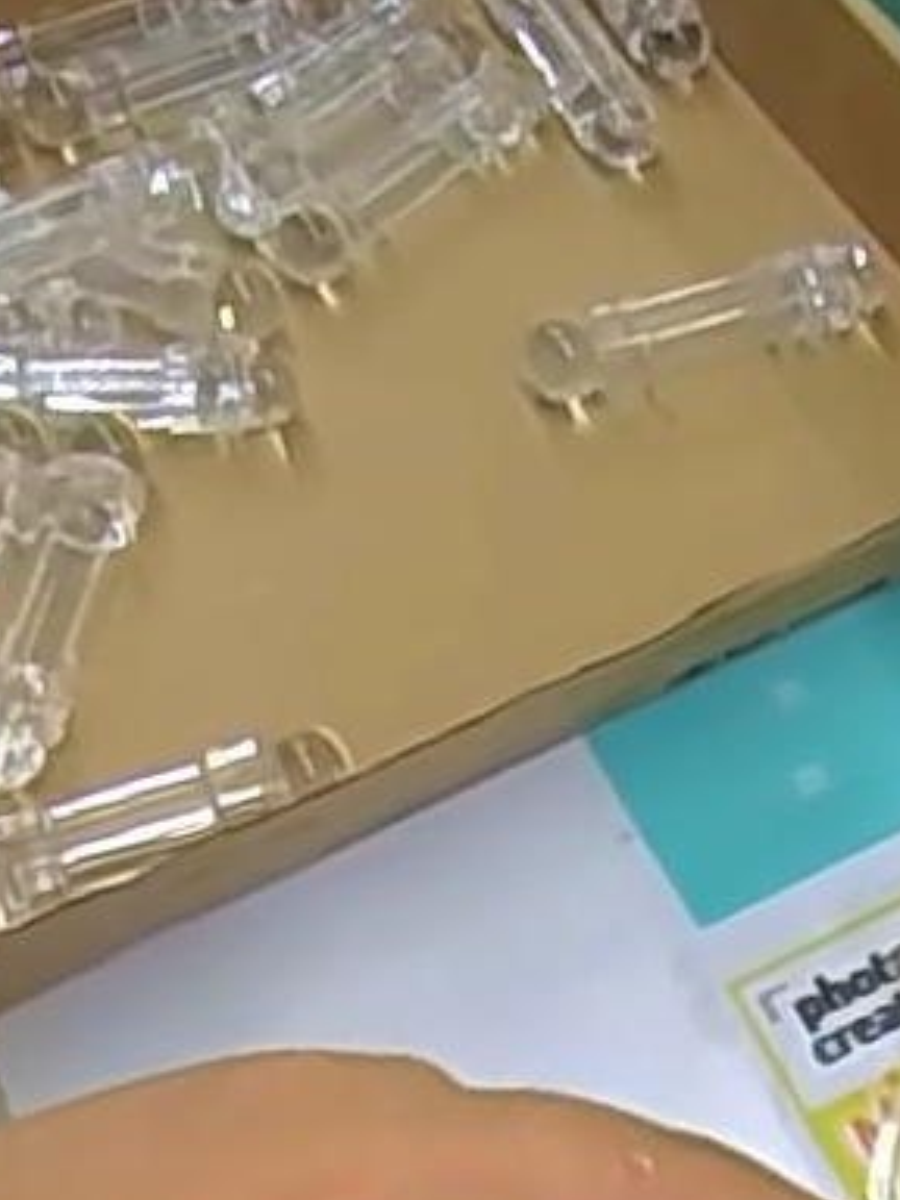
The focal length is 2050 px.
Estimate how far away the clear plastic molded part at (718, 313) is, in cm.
52.0
